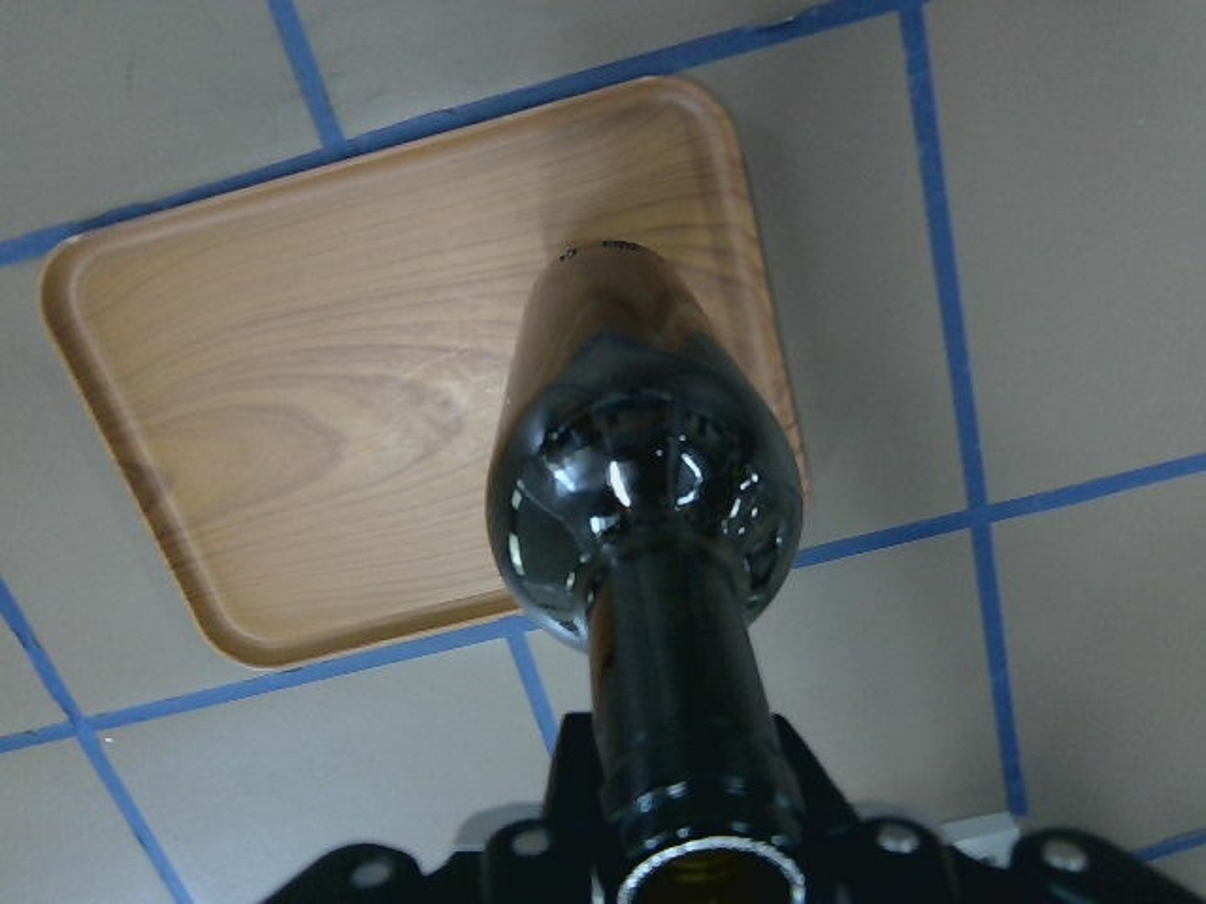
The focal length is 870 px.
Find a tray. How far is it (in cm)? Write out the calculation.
Location: (287, 349)
Edges: (370, 156), (498, 615)
Size in pixels = sqrt((498 - 370)^2 + (615 - 156)^2) = 477 px
Physical size ≈ 22.7 cm
Distance from the camera = focal length * physical size / size in pixels = 870 * 22.7 / 477 = 41.4 cm
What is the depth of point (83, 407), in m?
0.407
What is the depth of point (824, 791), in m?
0.129
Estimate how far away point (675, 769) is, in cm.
11.6
